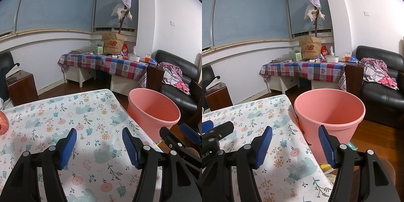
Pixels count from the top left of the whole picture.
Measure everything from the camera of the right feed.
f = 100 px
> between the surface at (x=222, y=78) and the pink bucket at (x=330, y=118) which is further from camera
For the surface at (x=222, y=78) versus the pink bucket at (x=330, y=118), the deeper object is the surface at (x=222, y=78).
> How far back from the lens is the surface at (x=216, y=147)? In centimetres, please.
In camera coordinates, the surface at (x=216, y=147) has a depth of 5.7 cm.
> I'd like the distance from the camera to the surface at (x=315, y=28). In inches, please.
The depth of the surface at (x=315, y=28) is 51.4 in.
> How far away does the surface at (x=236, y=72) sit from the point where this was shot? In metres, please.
The estimated depth of the surface at (x=236, y=72) from the camera is 1.156 m.
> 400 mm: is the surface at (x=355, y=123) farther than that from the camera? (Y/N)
N
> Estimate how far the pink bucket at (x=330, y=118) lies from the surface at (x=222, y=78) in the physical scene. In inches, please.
Straight-line distance, the surface at (x=222, y=78) to the pink bucket at (x=330, y=118): 55.2 in.
